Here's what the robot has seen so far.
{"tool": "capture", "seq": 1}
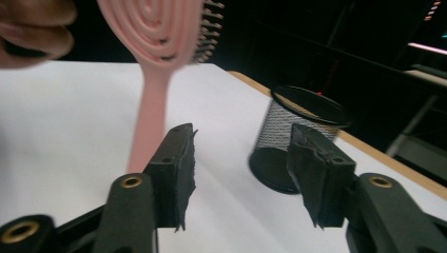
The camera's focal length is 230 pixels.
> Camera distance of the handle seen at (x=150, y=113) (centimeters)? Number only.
15.9
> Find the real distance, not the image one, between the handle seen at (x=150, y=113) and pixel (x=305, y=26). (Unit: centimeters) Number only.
182.7
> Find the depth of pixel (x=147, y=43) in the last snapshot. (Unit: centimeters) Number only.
13.3
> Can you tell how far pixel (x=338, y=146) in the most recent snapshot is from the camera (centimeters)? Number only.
39.7
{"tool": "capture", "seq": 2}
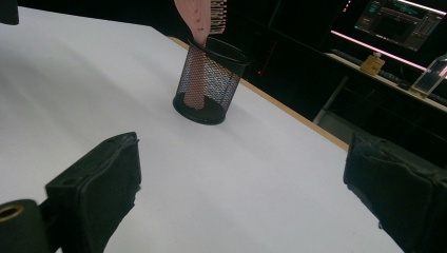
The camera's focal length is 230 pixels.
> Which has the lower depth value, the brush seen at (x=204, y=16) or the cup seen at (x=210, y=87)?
brush
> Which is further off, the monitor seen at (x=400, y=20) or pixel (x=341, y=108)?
pixel (x=341, y=108)
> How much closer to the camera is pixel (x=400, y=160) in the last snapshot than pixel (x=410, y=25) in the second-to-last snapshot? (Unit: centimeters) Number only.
114.7
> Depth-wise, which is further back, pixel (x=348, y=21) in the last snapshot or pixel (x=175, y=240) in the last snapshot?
pixel (x=348, y=21) in the last snapshot
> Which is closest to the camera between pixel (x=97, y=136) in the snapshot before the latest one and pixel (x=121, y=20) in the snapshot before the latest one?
pixel (x=121, y=20) in the snapshot before the latest one
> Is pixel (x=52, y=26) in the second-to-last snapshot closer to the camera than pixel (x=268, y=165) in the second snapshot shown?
Yes.
